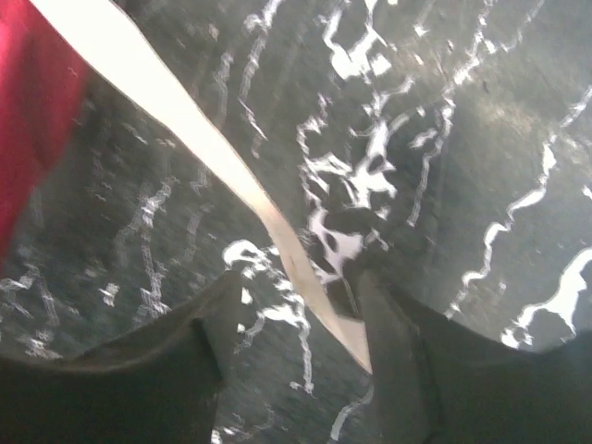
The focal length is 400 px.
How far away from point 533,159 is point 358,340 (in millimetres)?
116

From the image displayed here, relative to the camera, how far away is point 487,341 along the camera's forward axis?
0.079 meters

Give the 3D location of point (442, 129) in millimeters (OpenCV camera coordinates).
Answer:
(62, -39, 166)

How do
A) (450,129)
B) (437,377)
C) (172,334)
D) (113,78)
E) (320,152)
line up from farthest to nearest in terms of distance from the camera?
(113,78) → (320,152) → (450,129) → (172,334) → (437,377)

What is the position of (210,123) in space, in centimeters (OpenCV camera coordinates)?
(-4.2, -4.9, 20.0)

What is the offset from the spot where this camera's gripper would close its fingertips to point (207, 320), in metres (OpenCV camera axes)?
(-0.017, 0.004, -0.054)

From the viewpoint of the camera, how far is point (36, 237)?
25.9cm

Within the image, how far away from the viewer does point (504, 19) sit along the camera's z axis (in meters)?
0.150

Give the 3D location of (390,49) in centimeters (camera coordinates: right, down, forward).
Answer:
(3.9, -7.2, 16.5)

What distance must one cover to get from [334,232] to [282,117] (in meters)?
0.060

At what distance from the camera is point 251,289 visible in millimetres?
216

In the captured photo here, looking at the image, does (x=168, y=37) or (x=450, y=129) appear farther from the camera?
(x=168, y=37)

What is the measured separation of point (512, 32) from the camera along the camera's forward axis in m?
0.150

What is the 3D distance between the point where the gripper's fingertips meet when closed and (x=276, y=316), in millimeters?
74

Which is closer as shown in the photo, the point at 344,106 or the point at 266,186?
the point at 344,106

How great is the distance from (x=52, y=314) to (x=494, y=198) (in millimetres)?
280

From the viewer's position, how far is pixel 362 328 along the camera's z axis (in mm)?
201

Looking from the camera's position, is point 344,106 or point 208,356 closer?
point 208,356

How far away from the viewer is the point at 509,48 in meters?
0.152

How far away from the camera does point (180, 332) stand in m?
0.086

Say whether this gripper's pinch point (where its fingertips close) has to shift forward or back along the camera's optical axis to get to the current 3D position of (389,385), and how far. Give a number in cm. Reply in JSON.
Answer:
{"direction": "back", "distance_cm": 5.1}

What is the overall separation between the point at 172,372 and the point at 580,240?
0.166m

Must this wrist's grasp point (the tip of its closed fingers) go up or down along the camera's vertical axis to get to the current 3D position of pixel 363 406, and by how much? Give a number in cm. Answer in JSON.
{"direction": "down", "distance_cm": 8.0}

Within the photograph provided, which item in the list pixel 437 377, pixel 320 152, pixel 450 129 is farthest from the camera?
pixel 320 152

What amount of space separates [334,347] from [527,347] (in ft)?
0.298

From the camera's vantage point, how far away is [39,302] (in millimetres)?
274

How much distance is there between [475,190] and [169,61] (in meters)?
0.156
